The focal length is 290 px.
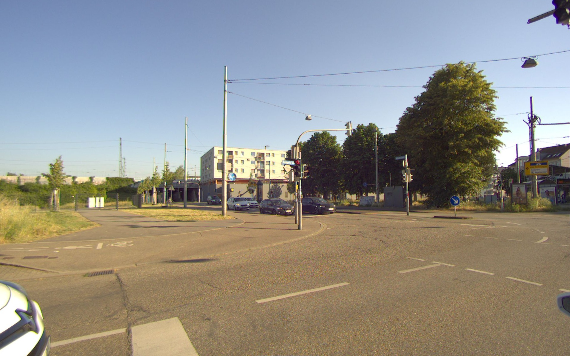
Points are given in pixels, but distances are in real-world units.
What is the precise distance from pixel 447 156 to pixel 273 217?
24862mm

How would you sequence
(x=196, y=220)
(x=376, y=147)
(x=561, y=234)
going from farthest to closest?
(x=376, y=147), (x=196, y=220), (x=561, y=234)

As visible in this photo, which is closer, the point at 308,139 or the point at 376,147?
the point at 376,147

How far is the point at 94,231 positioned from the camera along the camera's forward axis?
11.7 metres

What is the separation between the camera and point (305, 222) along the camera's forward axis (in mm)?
15317

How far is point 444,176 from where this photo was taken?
3166 centimetres

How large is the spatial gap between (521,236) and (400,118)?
84.1 ft

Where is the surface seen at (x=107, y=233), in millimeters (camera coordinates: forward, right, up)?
(11266, -6919, -1993)

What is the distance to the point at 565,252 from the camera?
22.5 feet

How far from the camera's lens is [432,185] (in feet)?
112

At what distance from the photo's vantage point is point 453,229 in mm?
11308

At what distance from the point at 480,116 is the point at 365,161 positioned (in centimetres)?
2057

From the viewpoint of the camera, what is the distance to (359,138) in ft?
160

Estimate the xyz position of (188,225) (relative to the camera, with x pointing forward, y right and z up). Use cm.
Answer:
(1349, -453, -203)

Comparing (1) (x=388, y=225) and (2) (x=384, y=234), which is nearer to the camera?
(2) (x=384, y=234)

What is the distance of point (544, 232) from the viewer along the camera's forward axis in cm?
985

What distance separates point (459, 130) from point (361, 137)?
59.6 ft

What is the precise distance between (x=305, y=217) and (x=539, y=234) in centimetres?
1181

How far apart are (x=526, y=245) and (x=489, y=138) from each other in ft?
89.4

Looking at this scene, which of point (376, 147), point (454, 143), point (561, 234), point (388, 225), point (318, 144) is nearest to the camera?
point (561, 234)

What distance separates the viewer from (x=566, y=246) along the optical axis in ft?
24.7

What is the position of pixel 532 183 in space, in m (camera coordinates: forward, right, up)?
(32.25, 27.09, -0.33)

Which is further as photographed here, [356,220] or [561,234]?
[356,220]
